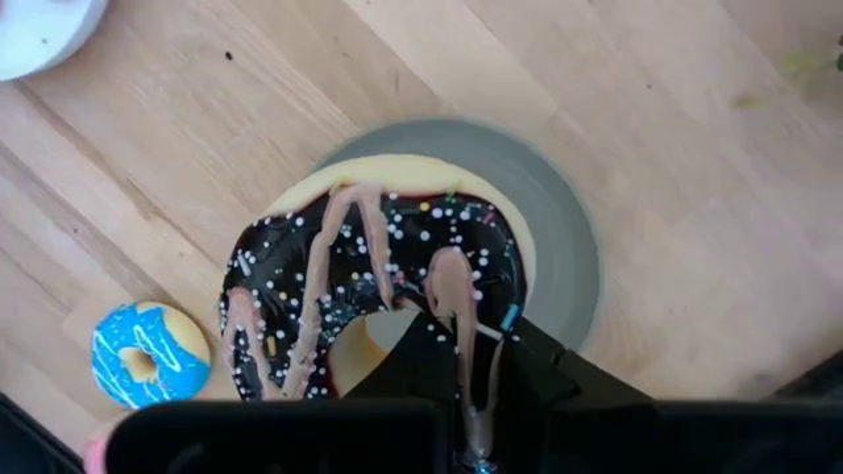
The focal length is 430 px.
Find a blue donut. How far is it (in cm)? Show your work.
Position in the image: (150, 353)
Opposite edges: (92, 365), (206, 341)
Size in the image = sqrt((206 - 92)^2 + (365 - 341)^2) = 116 px
True size ≈ 8.0 cm
Depth = focal length * true size / size in the image = 430 * 8.0 / 116 = 29.7 cm
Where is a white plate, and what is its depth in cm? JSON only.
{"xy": [48, 26], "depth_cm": 27.9}
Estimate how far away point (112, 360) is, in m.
0.299
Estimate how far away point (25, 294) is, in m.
0.335
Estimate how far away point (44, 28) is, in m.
0.279
